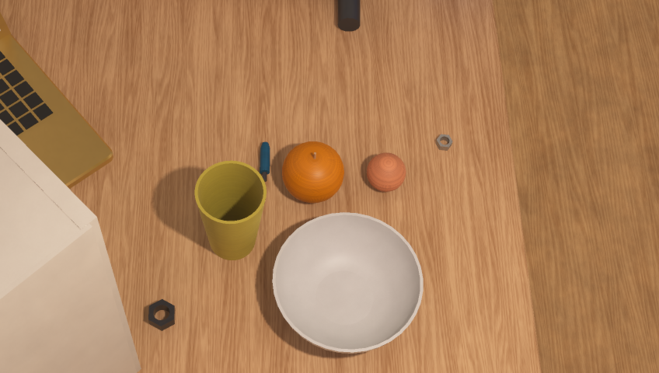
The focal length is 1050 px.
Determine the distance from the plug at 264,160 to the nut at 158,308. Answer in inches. Around 8.0 inches.
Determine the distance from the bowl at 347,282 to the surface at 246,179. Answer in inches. Around 6.1 inches.
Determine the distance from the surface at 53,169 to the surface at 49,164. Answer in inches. Around 0.3 inches.
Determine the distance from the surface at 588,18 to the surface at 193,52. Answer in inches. Around 45.4 inches.
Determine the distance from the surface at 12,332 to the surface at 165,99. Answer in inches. Around 19.0 inches.
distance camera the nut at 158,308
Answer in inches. Around 42.2 inches.
